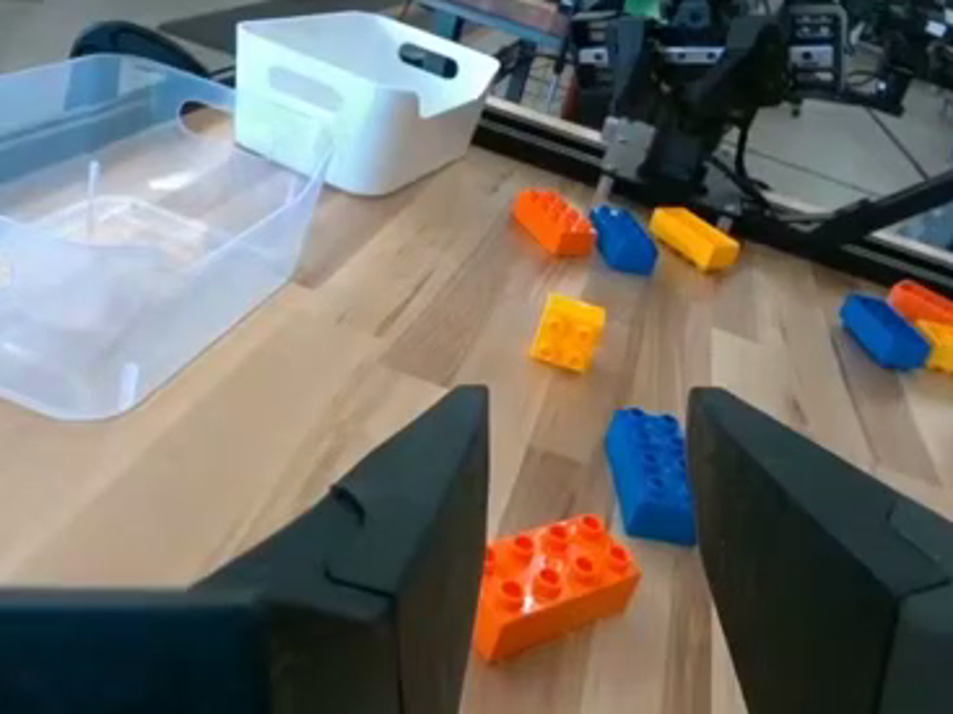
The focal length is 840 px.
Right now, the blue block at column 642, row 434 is 10.8 inches from the gripper tips.
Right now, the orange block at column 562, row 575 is 7.6 inches from the gripper tips.
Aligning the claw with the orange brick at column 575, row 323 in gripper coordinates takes 0.6 inches right and 4.6 inches down.
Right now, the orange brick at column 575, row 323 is 13.2 inches from the gripper tips.
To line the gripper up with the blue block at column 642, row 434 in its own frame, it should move 1.6 inches right and 5.4 inches down.
